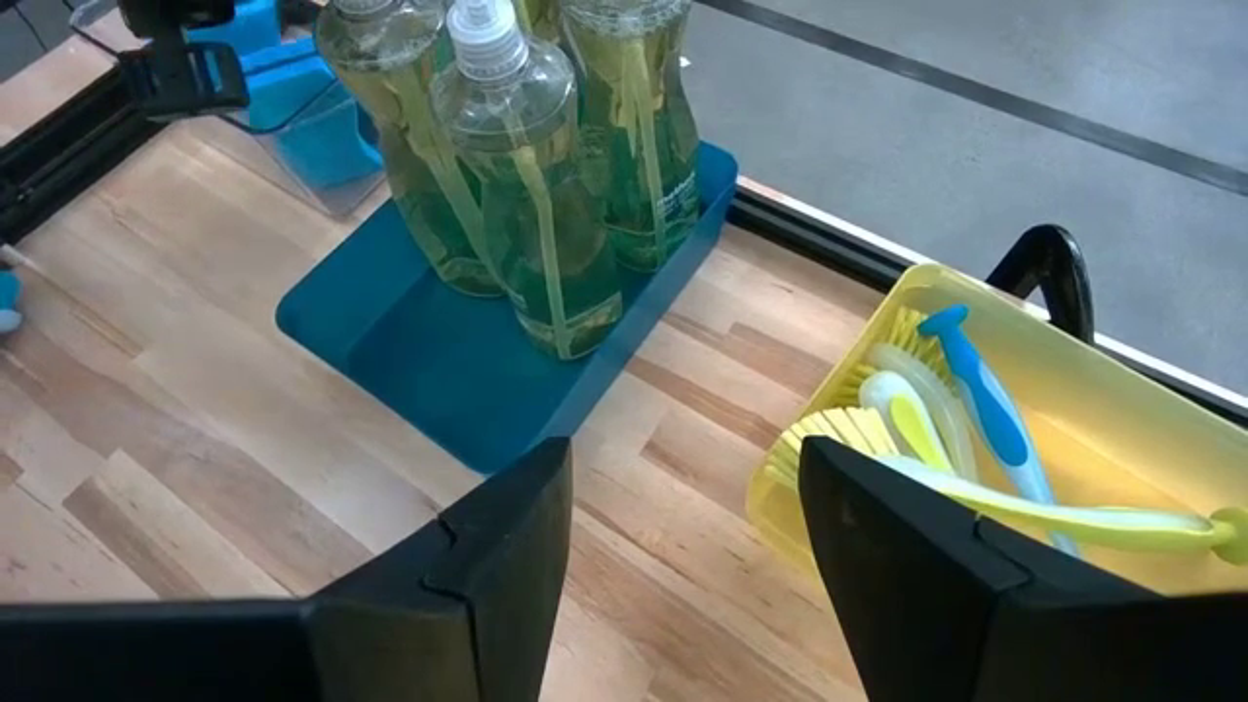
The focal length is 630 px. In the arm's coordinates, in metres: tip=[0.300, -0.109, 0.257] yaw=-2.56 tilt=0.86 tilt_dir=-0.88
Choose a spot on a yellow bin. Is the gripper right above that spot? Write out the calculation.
Yellow bin: at (1130, 422)
Where the gripper would land: (715, 614)
Gap right in the picture ≈ 0.236 m
Gap up in the picture ≈ 0.094 m
Picture right, in the arm's axes = (cos(yaw), sin(yaw)) = (cos(-2.56), sin(-2.56)) = (-0.836, -0.549)
Picture up, in the arm's axes = (-sin(yaw), cos(yaw)) = (0.549, -0.836)
Move = gap right × picture right + gap up × picture up = 0.236 × (-0.836, -0.549) + 0.094 × (0.549, -0.836) = (-0.146, -0.208) m
New position = tip + move = (0.300, -0.109) + (-0.146, -0.208) = (0.154, -0.317) m
Length of the move = √((-0.146)² + (-0.208)²) = 0.254 m
Lined up (within 0.02 m)? 0.254 ≥ 0.02, so no
